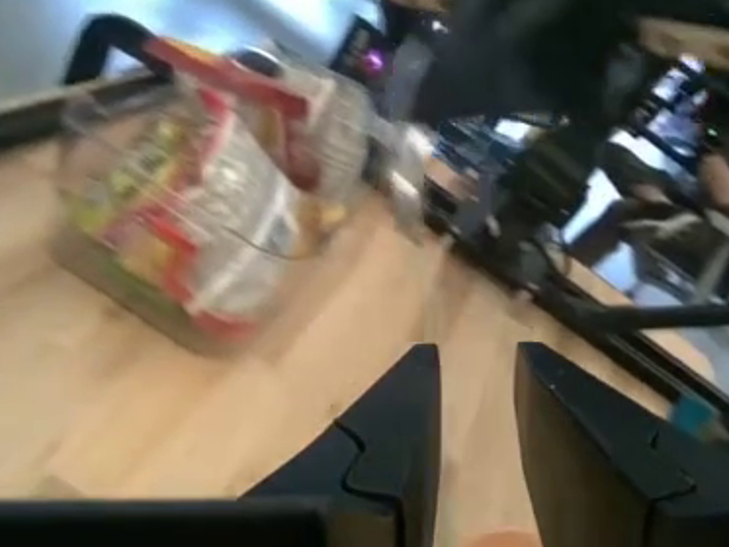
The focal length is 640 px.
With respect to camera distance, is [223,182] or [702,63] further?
[223,182]

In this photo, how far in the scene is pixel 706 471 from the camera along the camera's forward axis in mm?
60

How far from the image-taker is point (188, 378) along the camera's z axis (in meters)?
0.413

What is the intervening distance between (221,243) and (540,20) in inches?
9.89

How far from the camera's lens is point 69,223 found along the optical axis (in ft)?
1.372

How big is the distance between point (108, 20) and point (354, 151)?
0.276 metres

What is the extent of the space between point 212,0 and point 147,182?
124.26 inches

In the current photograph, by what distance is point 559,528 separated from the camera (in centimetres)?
8.1

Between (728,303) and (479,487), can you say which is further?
(728,303)

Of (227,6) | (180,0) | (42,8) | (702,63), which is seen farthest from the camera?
(227,6)

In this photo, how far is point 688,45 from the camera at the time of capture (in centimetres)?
19.6

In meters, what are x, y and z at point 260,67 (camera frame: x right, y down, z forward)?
(-0.088, -0.179, 0.556)

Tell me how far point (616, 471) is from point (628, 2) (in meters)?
0.187

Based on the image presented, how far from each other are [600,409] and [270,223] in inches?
14.27

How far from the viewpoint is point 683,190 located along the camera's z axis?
6.924ft

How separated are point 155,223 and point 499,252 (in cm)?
42.0

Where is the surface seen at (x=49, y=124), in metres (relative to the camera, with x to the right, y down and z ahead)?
(-0.242, -0.116, 0.512)

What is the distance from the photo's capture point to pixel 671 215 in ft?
7.033

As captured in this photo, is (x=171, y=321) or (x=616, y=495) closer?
(x=616, y=495)

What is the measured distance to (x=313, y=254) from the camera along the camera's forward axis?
1.893ft

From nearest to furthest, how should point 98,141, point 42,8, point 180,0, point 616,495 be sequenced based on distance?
point 616,495, point 98,141, point 42,8, point 180,0

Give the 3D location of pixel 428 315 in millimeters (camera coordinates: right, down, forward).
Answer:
(62, 39, 598)

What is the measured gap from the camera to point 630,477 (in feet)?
0.197
